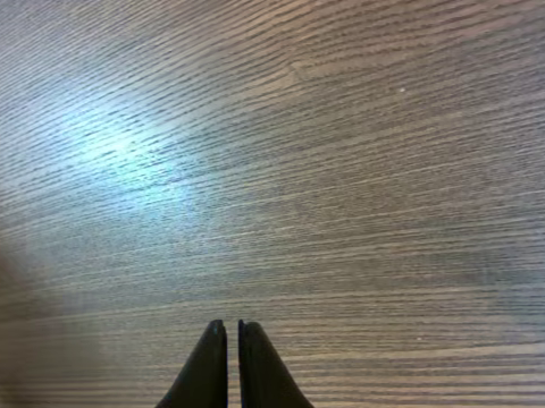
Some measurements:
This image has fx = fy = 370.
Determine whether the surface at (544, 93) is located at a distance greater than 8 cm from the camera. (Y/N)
Y
